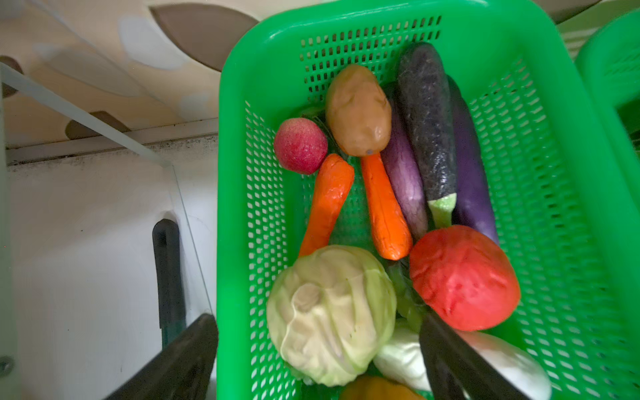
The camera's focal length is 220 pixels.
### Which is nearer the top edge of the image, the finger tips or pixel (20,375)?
The finger tips

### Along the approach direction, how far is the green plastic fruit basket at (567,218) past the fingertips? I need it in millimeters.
69 mm

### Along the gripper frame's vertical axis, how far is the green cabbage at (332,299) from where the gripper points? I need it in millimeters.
25 mm down

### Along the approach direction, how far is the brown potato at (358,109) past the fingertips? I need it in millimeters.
145 mm

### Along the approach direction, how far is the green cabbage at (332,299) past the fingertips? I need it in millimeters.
35 mm

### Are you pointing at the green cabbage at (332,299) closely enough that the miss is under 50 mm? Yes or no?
Yes

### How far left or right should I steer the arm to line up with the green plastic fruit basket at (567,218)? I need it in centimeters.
17.4 cm to the right

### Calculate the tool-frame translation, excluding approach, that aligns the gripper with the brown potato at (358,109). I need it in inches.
1.5 in to the right and 2.6 in up

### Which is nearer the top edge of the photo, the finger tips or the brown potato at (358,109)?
The brown potato at (358,109)

